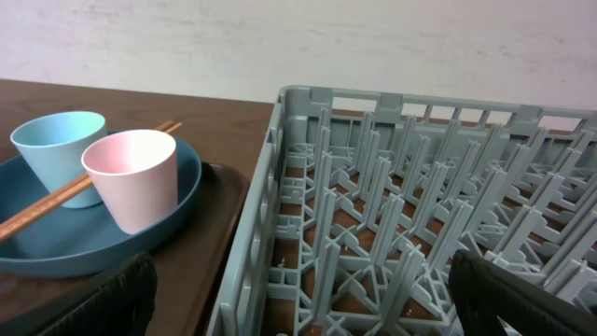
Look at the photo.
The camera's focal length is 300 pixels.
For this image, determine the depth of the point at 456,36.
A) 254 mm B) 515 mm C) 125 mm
B
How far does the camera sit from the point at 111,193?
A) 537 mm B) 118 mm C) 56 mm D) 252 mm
D
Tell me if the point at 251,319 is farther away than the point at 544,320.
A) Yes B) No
A
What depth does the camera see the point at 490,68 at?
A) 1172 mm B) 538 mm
B
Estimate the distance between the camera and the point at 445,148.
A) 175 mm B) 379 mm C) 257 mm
B
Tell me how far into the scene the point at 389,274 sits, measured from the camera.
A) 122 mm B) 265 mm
B
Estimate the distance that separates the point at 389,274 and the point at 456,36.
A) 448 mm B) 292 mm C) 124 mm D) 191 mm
A
